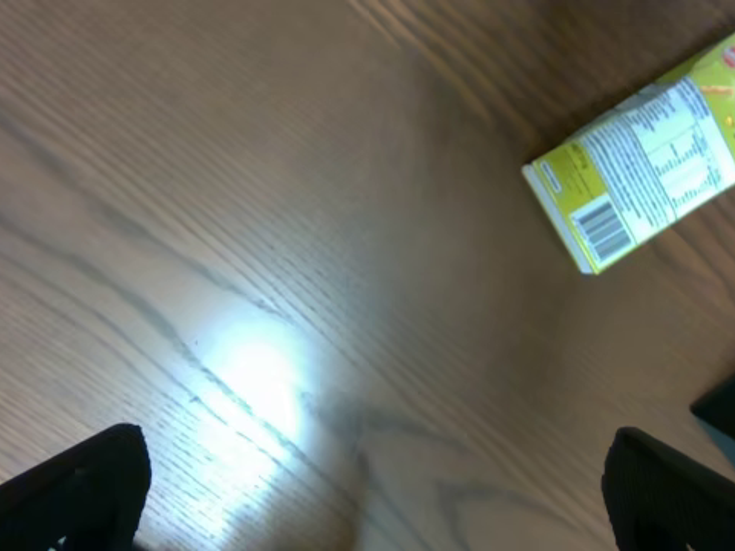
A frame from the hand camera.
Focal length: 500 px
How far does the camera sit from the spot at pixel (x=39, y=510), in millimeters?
66 millimeters
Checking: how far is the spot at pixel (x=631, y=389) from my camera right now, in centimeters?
33.9 centimeters
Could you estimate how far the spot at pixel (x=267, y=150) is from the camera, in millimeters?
321 millimeters
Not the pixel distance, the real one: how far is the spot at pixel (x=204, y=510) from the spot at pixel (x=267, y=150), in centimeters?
25.5 centimeters
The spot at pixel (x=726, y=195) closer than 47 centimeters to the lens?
yep
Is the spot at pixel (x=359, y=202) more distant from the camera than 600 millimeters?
nope
